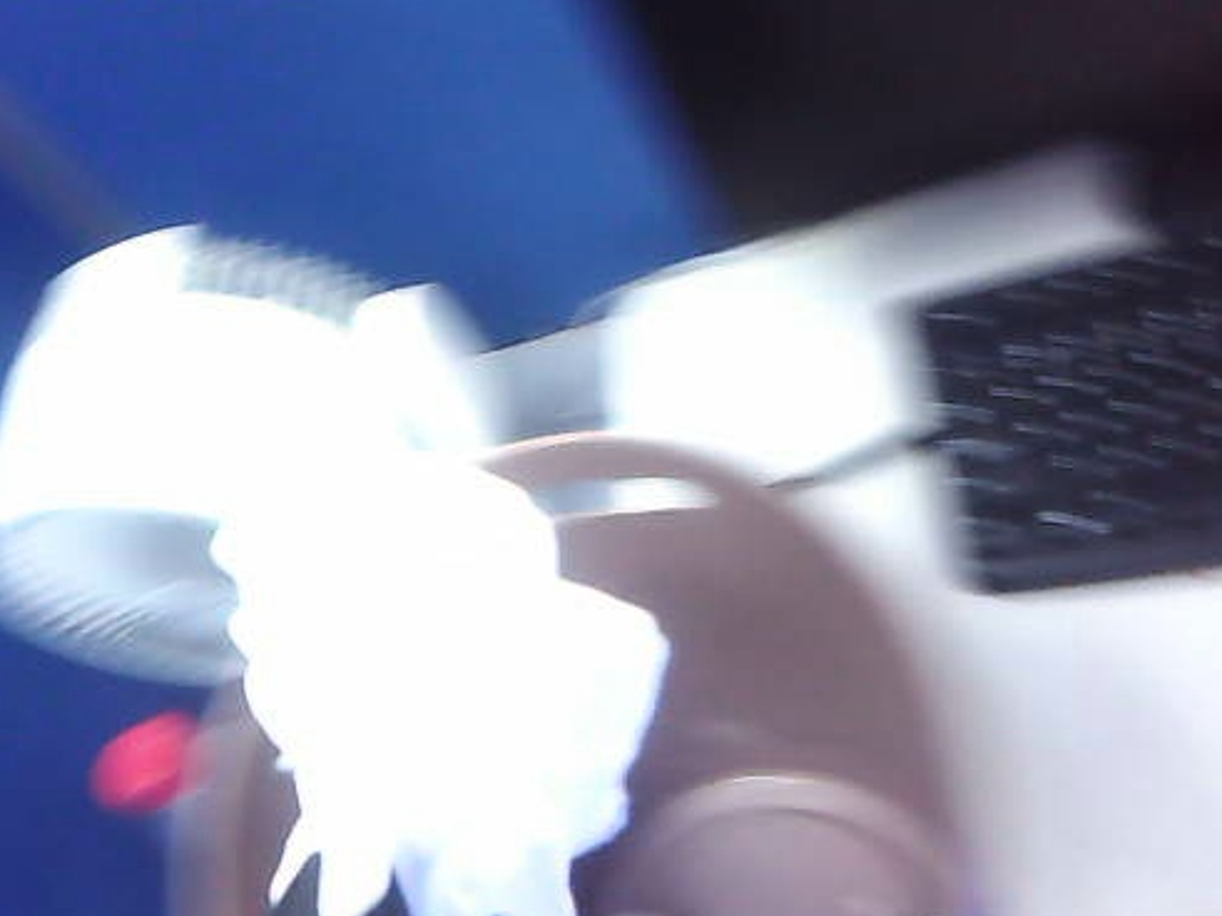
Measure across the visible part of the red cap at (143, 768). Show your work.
Physical size ≈ 3.5 cm
Endpoints: (143, 723), (143, 812)
Apparent size = 812 − 723 = 89 px
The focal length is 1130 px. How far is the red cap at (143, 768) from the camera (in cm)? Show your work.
Distance = focal length × physical size / apparent size = 1130 × 3.5 / 89 = 44.4 cm
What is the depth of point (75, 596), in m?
0.52
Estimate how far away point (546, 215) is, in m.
0.68
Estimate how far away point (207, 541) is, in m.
0.47
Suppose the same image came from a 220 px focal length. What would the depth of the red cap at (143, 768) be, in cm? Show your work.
Distance = focal length × physical size / apparent size = 220 × 3.5 / 89 = 8.7 cm
